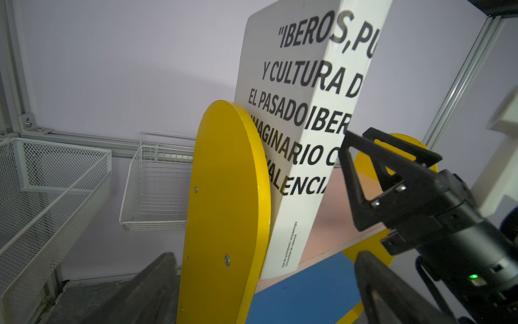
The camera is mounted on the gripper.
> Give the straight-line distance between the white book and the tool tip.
Distance from the claw tips to the white book is estimated at 130 millimeters.
